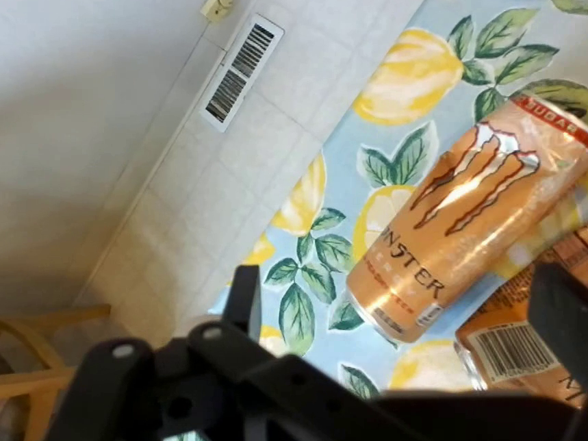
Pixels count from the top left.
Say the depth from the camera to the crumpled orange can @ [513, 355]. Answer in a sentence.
From the viewpoint of this photo, the crumpled orange can @ [513, 355] is 0.8 ft away.
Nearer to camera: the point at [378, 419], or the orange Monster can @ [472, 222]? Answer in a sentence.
Of the point at [378, 419] and the orange Monster can @ [472, 222], the camera is closer to the point at [378, 419].
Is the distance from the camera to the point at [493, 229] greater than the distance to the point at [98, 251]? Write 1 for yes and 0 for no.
0
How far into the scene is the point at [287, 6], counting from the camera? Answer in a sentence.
Judging by eye, the point at [287, 6] is 4.4 ft from the camera.
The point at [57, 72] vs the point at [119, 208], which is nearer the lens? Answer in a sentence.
Between the point at [57, 72] and the point at [119, 208], the one more in the foreground is the point at [57, 72].
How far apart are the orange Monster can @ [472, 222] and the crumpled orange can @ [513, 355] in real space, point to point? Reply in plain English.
Straight-line distance, the orange Monster can @ [472, 222] to the crumpled orange can @ [513, 355]: 0.2 ft.
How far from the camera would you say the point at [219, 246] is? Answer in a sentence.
The image puts the point at [219, 246] at a depth of 4.5 ft.
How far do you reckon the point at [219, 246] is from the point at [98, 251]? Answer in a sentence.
The Euclidean distance from the point at [219, 246] to the point at [98, 251] measures 1.6 ft.
